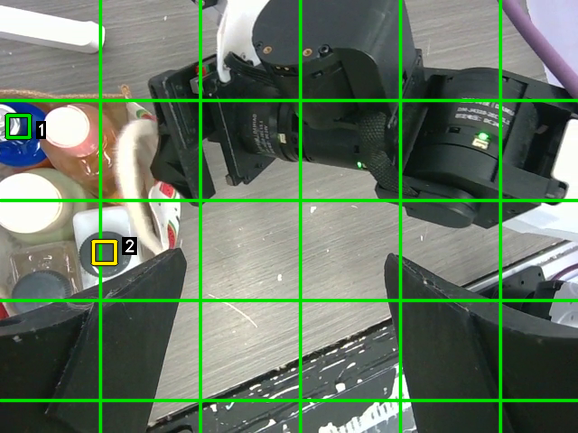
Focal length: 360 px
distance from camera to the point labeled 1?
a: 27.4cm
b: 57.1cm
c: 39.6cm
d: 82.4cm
a
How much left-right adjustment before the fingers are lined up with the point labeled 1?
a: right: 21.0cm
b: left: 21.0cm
b
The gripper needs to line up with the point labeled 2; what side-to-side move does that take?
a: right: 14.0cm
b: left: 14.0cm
b
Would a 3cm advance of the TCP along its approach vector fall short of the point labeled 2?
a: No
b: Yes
b
